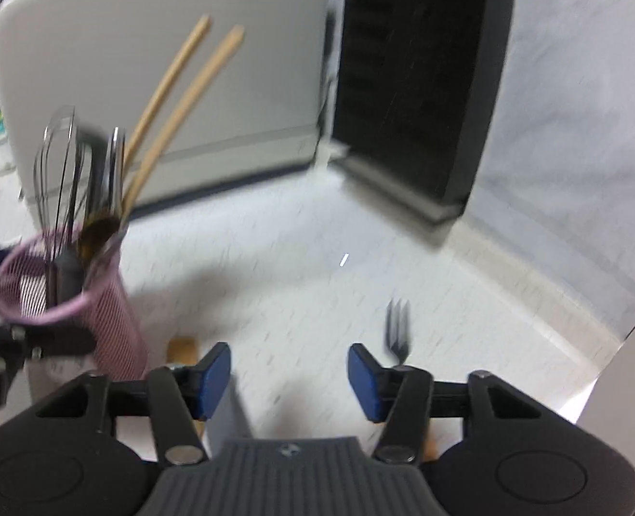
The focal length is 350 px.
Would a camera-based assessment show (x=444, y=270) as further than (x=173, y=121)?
Yes

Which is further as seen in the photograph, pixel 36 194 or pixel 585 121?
pixel 36 194

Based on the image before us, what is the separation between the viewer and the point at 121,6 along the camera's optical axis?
0.765 ft

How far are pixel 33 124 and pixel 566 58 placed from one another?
472 mm

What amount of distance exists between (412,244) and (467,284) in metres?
0.076

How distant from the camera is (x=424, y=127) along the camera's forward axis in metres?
0.300

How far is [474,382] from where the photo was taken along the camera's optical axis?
0.084m

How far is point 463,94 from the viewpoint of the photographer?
0.257 metres

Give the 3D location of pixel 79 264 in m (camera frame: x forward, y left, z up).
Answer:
(0.165, 0.129, -0.003)

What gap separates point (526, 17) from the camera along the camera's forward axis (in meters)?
0.220

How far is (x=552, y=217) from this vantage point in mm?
275

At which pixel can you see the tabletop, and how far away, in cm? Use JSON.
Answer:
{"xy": [297, 278], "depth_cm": 32.4}

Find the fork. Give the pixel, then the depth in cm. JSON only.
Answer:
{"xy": [398, 326], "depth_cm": 28.7}

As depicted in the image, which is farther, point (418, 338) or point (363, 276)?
point (363, 276)

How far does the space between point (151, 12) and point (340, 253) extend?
307 millimetres

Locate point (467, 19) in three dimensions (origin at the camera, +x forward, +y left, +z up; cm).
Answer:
(22.4, -12.3, 19.0)

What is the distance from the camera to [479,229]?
345 millimetres

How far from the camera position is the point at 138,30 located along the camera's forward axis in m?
0.259

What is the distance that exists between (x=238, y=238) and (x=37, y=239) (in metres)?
0.205
